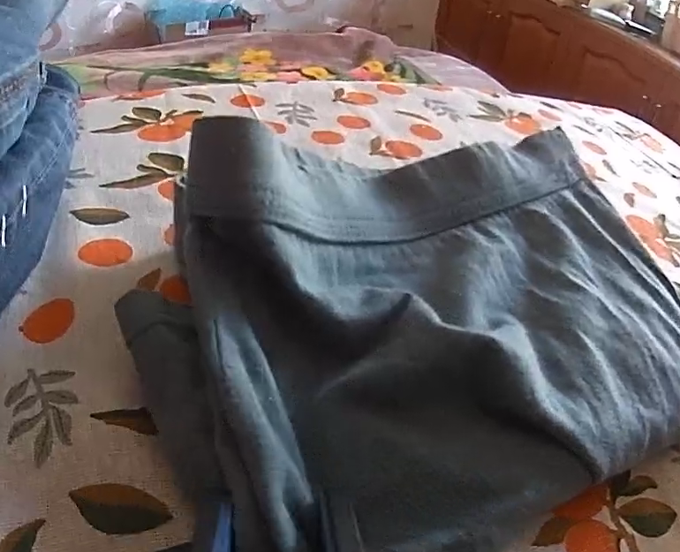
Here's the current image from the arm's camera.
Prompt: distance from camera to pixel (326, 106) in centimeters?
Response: 34.0

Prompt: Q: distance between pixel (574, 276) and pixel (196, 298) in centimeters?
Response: 12.4

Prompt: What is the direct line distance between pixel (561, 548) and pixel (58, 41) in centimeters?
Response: 204.9

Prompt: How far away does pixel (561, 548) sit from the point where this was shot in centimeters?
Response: 13.3

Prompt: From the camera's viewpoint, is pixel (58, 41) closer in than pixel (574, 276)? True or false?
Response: False

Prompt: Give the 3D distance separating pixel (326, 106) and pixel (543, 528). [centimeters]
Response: 27.9

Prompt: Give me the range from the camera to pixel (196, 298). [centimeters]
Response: 14.4

